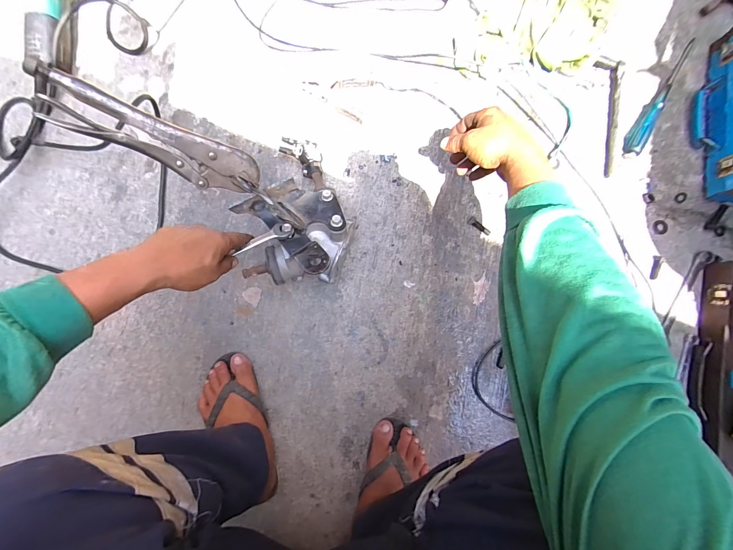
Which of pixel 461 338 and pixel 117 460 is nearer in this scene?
pixel 117 460

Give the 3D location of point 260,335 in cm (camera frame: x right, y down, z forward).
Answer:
(-19.3, 11.1, 58.8)

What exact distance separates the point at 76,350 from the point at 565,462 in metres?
0.749

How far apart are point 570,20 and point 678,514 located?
803 mm

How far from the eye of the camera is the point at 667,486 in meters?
0.161

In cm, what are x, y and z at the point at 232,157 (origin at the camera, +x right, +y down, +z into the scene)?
(-16.3, -14.3, 39.2)

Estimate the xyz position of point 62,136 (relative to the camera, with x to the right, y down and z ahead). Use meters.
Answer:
(-0.593, -0.270, 0.627)

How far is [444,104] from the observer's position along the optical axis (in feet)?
2.121

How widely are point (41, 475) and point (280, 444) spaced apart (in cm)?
42.0

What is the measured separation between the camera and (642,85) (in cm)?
65.7

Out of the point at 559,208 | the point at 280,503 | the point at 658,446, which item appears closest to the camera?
the point at 658,446

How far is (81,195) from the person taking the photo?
2.036ft

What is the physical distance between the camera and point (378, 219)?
0.612 meters

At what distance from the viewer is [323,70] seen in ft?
2.072

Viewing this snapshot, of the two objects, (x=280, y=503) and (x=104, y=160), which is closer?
(x=280, y=503)

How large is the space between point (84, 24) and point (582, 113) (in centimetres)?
102.9

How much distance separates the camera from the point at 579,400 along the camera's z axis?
0.205 metres

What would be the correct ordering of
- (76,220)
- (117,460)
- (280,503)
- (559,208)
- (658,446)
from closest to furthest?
(658,446) → (117,460) → (559,208) → (280,503) → (76,220)

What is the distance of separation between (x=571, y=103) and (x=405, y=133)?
343 millimetres

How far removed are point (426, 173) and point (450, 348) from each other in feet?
1.106

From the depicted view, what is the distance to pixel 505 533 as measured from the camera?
0.753ft

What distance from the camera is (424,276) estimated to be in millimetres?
600

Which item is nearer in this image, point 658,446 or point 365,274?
point 658,446
